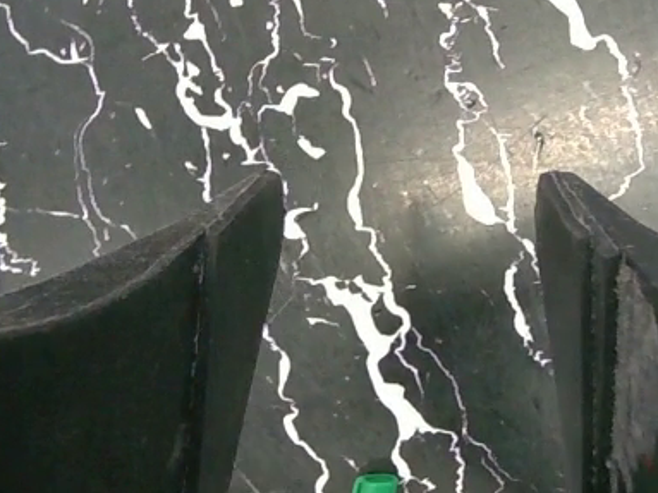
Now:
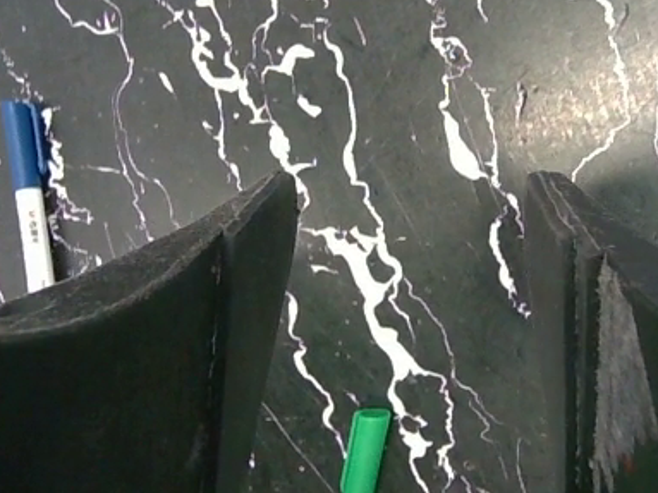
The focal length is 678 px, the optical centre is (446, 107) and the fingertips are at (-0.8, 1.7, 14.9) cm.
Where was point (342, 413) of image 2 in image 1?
[339, 481]
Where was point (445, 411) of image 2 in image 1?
[456, 471]
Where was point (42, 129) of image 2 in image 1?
out of view
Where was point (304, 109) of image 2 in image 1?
[306, 150]
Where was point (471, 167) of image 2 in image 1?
[486, 212]
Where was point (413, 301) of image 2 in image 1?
[422, 353]
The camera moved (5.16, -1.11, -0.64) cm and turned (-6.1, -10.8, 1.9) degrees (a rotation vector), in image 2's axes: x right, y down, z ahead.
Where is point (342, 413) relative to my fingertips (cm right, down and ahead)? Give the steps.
Same point in image 1: (339, 481)
Lens distortion: small
Corrected for the turn = (339, 481) rotated by (6.1, 10.8, -1.9) degrees = (480, 390)
Parallax in x = 480 - 342 = 138 px
Pixels from centre = 480 - 446 = 34 px
Depth = (focal length * move right - pixels from centre * move ahead) / parallax = (678 * 5.16 - 34 * (-0.64)) / 138 = (3498.48 - (-21.76)) / 138 = 3520.24 / 138 = 25.5 cm
Right of the camera = (x - centre x) * depth / focal length = (342 - 446) * 25.5 / 678 = -3.9 cm
Down from the camera = (y - centre y) * depth / focal length = (413 - 107) * 25.5 / 678 = 11.5 cm
Offset = (right, down, depth) - fingertips = (-3.9, 11.5, 25.5) - (-0.8, 1.7, 14.9) = (-3.1, 9.8, 10.6) cm
If I closed now, would that point be between the fingertips? no
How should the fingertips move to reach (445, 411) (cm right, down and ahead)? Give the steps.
Same point in image 1: (456, 471)
Lens distortion: small
Corrected for the turn = (456, 471) rotated by (6.1, 10.8, -1.9) degrees = (593, 387)
Parallax in x = 593 - 445 = 148 px
Pixels from centre = 593 - 446 = 147 px
Depth = (focal length * move right - pixels from centre * move ahead) / parallax = (678 * 5.16 - 147 * (-0.64)) / 148 = (3498.48 - (-94.08)) / 148 = 3592.56 / 148 = 24.3 cm
Right of the camera = (x - centre x) * depth / focal length = (445 - 446) * 24.3 / 678 = 0.0 cm
Down from the camera = (y - centre y) * depth / focal length = (411 - 107) * 24.3 / 678 = 10.9 cm
Offset = (right, down, depth) - fingertips = (0.0, 10.9, 24.3) - (-0.8, 1.7, 14.9) = (0.8, 9.2, 9.4) cm
If I closed now, would that point be between the fingertips? no
